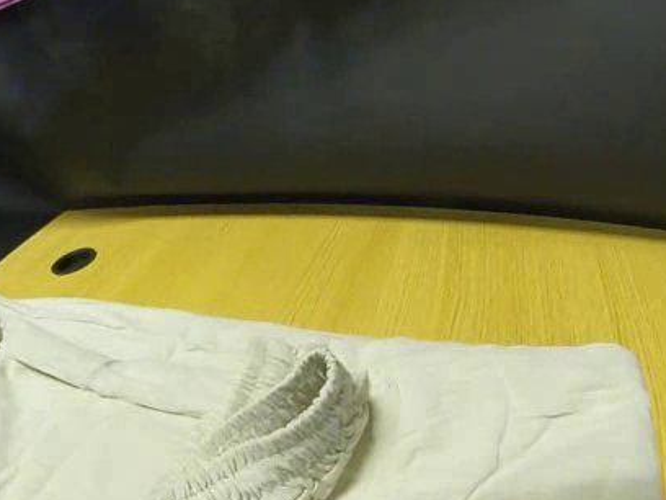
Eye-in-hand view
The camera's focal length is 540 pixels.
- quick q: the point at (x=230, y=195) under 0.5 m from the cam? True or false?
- False.
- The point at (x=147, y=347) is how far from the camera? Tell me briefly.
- The point at (x=147, y=347) is at a depth of 0.368 m.
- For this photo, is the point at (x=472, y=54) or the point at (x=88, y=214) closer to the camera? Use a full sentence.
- Between the point at (x=472, y=54) and the point at (x=88, y=214), the one closer to the camera is the point at (x=472, y=54).
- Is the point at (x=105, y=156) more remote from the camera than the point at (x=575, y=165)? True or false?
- True.
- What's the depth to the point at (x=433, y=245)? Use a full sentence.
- The camera is separated from the point at (x=433, y=245) by 0.476 m.
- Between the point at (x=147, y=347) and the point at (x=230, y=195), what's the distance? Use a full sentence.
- The distance of the point at (x=147, y=347) from the point at (x=230, y=195) is about 0.279 m.
